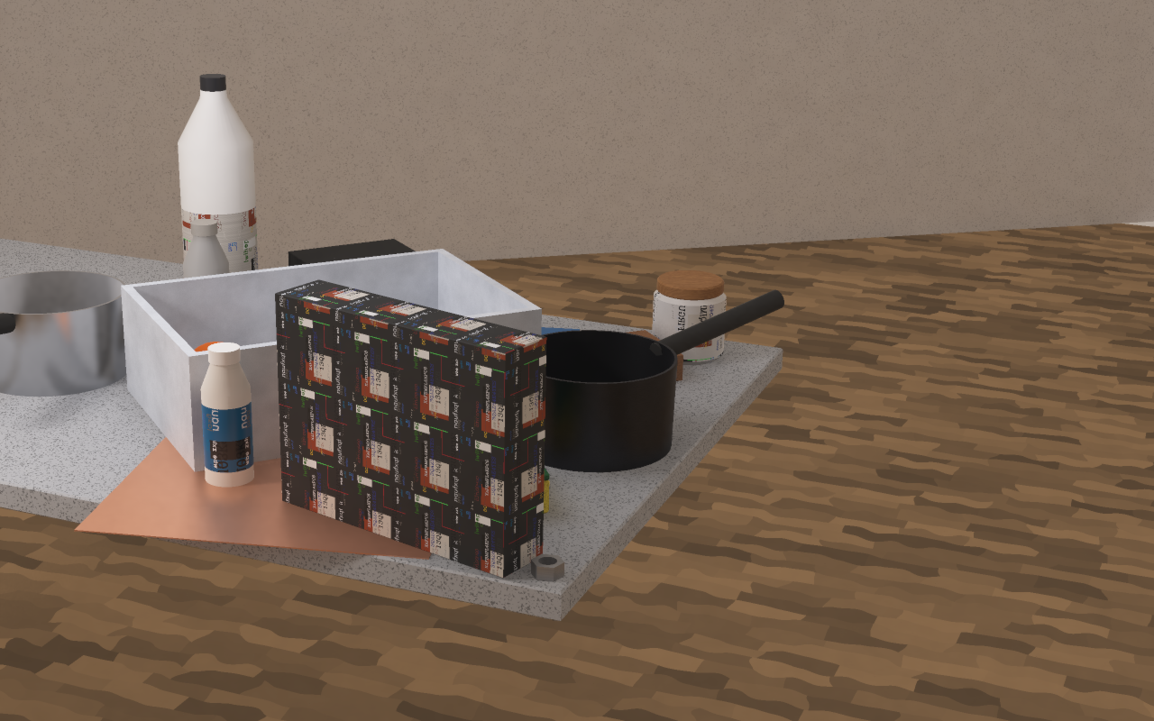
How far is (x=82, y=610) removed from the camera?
121.11 inches

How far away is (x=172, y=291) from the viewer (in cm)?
192.7

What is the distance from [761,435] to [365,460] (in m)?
2.43

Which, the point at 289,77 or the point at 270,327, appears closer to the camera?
the point at 270,327

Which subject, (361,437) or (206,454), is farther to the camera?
(206,454)

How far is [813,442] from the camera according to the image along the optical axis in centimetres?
391.2

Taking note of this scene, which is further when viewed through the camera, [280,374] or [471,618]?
[471,618]

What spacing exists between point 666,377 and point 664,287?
309 millimetres

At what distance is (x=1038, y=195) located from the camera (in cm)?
572.1

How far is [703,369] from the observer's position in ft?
6.75

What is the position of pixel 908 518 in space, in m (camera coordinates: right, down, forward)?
(0.664, 0.317, 3.528)

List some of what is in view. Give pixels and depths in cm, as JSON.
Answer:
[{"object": "pot", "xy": [624, 409], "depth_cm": 173.7}, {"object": "jar", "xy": [688, 308], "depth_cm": 204.2}]

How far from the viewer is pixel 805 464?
378.6 cm

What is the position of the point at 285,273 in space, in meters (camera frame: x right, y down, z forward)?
(-0.329, -0.098, 1.983)

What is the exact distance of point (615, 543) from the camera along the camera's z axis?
1624 mm

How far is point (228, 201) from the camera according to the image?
6.790 ft

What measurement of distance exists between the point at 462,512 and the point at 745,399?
1.834 ft

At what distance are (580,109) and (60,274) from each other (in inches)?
128.42
